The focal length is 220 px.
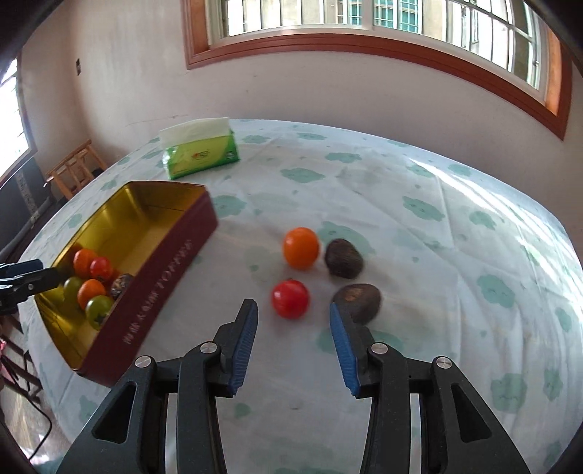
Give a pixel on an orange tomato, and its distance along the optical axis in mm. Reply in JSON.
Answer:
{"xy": [301, 248], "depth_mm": 192}

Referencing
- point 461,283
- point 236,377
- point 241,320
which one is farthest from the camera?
point 461,283

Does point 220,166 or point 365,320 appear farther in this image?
point 220,166

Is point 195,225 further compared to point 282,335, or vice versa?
point 195,225

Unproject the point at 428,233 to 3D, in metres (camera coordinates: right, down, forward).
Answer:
(0.169, -0.017, 0.242)

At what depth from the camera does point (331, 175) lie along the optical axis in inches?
13.01

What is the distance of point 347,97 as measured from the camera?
59.8cm

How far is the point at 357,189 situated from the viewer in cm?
30.3

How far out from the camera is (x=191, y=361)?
0.219 feet

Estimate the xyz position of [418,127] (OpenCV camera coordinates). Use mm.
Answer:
(401, -379, 554)

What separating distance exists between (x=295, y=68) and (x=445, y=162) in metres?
0.571

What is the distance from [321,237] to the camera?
241 mm

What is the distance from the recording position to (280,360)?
156mm

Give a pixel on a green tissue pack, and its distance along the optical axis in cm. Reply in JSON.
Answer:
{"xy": [200, 153], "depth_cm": 33.6}

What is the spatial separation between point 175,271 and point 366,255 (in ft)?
0.632

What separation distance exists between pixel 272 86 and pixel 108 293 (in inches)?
31.94

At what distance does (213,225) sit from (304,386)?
195mm

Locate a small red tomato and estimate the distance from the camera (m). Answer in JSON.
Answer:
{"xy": [290, 298], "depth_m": 0.166}

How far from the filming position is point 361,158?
37.2 centimetres

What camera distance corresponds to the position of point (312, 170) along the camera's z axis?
0.342m
